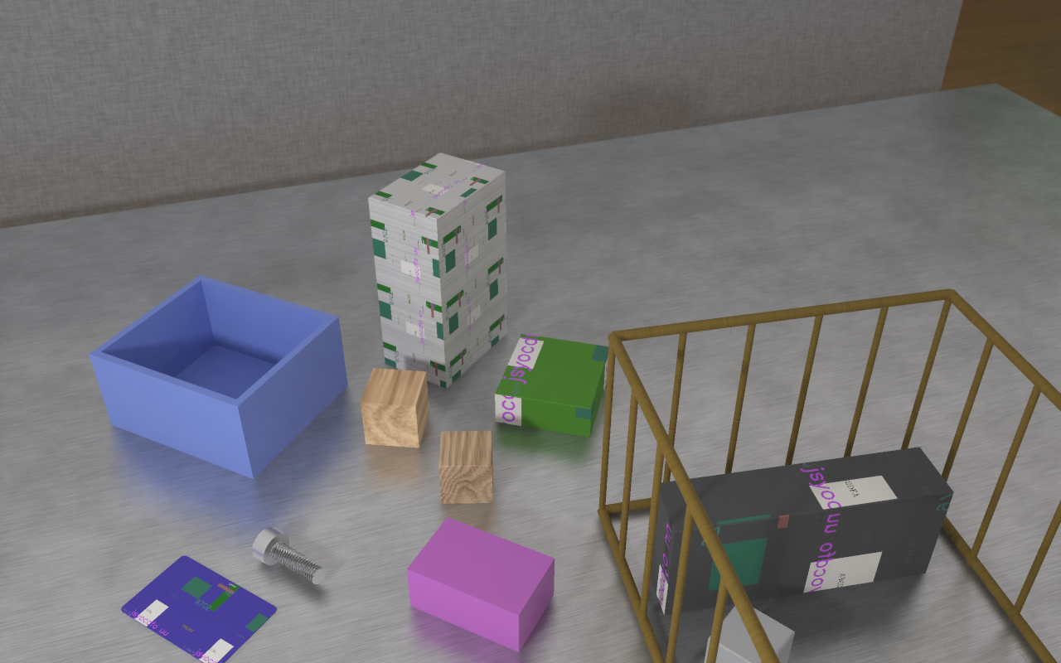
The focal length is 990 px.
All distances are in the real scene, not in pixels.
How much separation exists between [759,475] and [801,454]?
0.142 meters

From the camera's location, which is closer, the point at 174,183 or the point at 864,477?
the point at 864,477

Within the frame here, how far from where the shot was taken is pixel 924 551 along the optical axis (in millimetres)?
645

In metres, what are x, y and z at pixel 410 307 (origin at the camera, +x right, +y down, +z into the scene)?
(-0.095, -0.019, 0.788)

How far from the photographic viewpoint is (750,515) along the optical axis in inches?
23.55

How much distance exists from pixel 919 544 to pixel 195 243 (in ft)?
2.395

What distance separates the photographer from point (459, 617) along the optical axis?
61.8cm

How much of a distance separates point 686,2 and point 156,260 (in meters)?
0.726

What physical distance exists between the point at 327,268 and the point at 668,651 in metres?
0.543

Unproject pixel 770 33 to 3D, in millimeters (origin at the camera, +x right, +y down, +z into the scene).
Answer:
(322, -399, 1333)

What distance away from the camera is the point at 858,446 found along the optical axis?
76.2cm

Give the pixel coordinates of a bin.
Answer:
(227, 361)

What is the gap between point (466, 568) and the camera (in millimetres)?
618

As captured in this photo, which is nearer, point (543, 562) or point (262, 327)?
point (543, 562)

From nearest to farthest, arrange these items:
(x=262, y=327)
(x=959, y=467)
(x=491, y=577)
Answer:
(x=491, y=577) → (x=959, y=467) → (x=262, y=327)

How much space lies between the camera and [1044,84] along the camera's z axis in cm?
296.8

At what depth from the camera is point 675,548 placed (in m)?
0.595

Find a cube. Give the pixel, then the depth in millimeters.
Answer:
(395, 408), 738 millimeters

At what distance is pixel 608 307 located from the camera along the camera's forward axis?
914 mm
